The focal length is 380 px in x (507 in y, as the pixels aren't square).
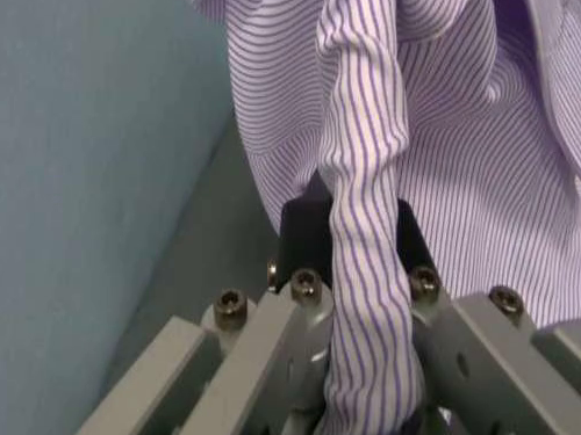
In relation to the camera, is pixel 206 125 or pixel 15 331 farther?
pixel 206 125

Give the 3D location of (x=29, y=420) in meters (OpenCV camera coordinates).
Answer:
(-0.266, 0.155, 0.396)

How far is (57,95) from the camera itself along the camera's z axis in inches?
14.43

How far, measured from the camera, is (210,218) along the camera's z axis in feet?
1.752

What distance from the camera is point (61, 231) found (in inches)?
15.33

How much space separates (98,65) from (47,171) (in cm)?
9.9

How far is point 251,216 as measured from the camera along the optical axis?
0.520 m

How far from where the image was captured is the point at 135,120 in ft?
1.489

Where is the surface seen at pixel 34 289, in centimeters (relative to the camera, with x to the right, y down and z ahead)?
(-25.0, 5.2, 37.4)

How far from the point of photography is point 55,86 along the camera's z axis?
0.363 m

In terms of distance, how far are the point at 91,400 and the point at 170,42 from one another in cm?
34.9

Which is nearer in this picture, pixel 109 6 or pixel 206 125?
pixel 109 6

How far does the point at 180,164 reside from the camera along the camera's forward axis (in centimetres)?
53.6

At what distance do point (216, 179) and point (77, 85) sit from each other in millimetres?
216

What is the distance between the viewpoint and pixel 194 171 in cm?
56.5

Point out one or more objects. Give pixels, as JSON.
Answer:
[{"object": "shirt", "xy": [363, 299]}]

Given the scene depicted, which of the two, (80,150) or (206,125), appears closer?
(80,150)

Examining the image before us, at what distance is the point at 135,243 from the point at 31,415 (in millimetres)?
170
